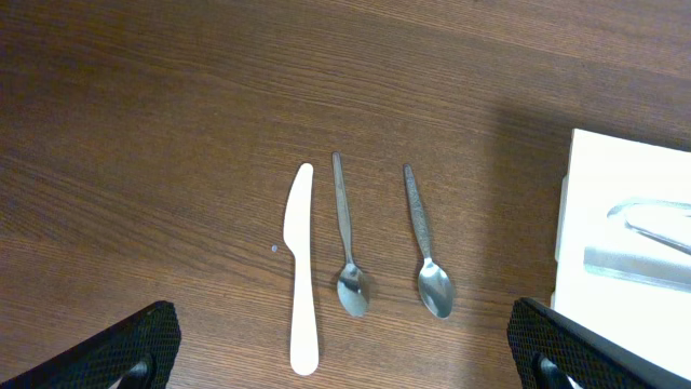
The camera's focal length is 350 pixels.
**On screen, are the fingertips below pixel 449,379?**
No.

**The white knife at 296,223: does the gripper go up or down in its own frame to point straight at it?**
Down.

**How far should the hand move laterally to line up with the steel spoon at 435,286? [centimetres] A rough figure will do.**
Right 8 centimetres.

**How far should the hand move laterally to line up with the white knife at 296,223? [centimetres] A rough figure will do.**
Left 4 centimetres.

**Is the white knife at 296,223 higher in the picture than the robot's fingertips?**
Yes.

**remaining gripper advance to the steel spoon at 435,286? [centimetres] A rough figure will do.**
About 16 centimetres.

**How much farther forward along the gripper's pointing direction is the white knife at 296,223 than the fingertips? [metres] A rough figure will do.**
About 0.19 metres.

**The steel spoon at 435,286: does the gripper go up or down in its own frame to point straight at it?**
Down.

